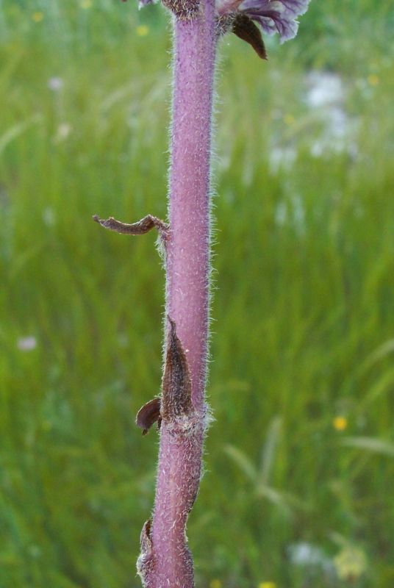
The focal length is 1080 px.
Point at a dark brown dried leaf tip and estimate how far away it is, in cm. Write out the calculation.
Location: (176, 379)
Edge pixels: (173, 320), (176, 416)
Size in pixels = √((176 - 173)² + (416 - 320)²) = 96 px
Physical size ≈ 1.7 cm
Depth = focal length · physical size / size in pixels = 1080 · 1.7 / 96 = 19.1 cm
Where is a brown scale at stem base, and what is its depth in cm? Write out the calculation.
Location: (134, 226)
Edge pixels: (93, 220), (168, 228)
Size in pixels = √((168 - 93)² + (228 - 220)²) = 75 px
Physical size ≈ 1.4 cm
Depth = focal length · physical size / size in pixels = 1080 · 1.4 / 75 = 20.2 cm
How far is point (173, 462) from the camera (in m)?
0.200
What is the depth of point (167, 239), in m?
0.196
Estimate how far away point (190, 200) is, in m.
0.193
